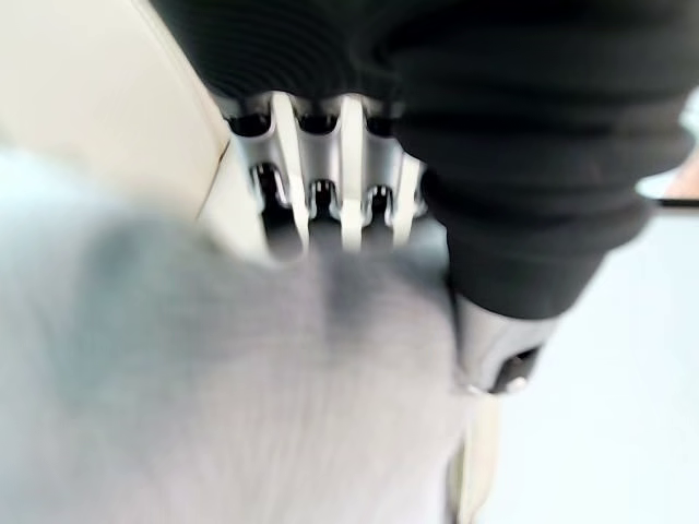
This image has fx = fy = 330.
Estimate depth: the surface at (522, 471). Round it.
The surface at (522, 471) sits 0.56 metres from the camera.
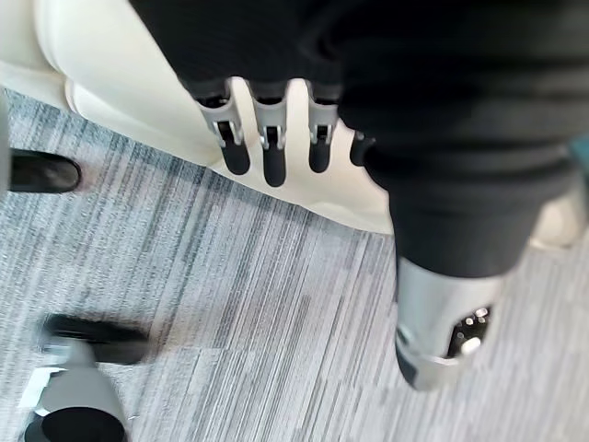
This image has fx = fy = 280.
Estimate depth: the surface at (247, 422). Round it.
The surface at (247, 422) sits 0.69 metres from the camera.
